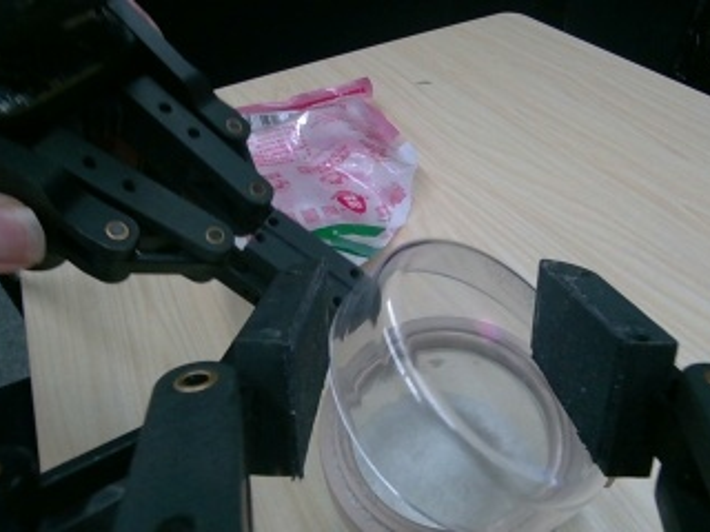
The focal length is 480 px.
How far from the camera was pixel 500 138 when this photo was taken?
410 millimetres

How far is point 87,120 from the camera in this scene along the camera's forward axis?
0.433 feet

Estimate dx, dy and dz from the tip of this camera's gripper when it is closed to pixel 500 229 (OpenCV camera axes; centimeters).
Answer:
(8.5, -3.4, 22.1)

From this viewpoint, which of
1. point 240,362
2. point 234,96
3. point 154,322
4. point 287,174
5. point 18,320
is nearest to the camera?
point 240,362

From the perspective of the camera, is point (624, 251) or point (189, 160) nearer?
point (189, 160)

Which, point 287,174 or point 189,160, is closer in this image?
point 189,160

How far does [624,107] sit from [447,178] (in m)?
0.206

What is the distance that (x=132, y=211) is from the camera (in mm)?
122

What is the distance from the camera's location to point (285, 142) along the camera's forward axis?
36.2 cm

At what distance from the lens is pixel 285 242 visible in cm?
14.4

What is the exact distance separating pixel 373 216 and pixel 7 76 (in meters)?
0.220

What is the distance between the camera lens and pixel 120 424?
0.255m

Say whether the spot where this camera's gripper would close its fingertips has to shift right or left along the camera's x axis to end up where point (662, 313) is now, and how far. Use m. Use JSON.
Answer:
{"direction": "right", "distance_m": 0.166}

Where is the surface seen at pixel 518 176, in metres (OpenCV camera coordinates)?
(0.129, -0.071, 0.371)

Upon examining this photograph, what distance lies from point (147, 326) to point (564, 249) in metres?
0.270

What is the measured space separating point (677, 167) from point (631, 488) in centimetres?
27.4

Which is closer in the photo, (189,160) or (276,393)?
(276,393)

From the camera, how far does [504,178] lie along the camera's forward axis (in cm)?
37.1

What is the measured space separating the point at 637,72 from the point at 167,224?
529mm

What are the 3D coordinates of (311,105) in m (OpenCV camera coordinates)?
(-0.037, -0.139, 0.420)

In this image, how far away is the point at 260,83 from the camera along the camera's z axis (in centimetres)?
51.1

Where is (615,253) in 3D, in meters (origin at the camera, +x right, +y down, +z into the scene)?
(0.174, -0.008, 0.307)

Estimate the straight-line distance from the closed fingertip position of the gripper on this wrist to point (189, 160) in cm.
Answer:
8.0

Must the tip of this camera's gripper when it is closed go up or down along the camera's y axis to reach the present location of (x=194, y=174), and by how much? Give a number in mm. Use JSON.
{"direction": "up", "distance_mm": 35}

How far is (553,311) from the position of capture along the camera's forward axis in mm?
87

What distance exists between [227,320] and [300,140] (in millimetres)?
147

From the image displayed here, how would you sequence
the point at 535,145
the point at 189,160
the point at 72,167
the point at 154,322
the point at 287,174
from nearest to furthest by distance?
the point at 72,167 < the point at 189,160 < the point at 154,322 < the point at 287,174 < the point at 535,145
